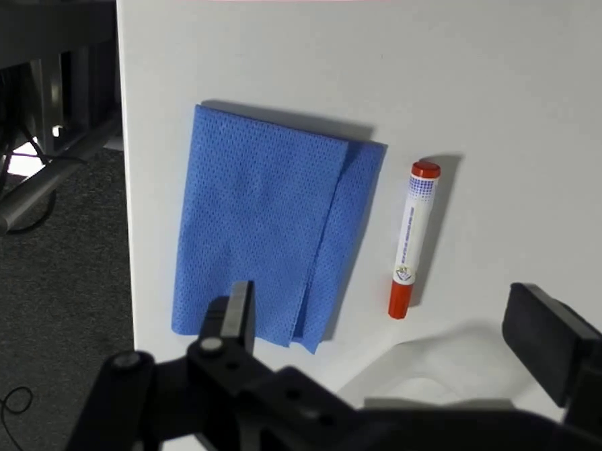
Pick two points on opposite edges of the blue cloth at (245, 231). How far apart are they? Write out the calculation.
Actual span: about 13.1 cm
Endpoints: (182, 218), (351, 254)
Apparent span = sqrt((351 - 182)^2 + (254 - 218)^2) = 173 px
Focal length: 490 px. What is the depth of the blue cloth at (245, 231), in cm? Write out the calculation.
Distance from the camera = focal length * actual span / apparent span = 490 * 13.1 / 173 = 37.1 cm
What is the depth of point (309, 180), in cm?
34.7
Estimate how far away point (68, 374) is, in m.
1.671
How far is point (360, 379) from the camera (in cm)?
45.5
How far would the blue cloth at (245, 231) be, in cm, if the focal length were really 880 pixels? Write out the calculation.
Distance from the camera = focal length * actual span / apparent span = 880 * 13.1 / 173 = 66.6 cm
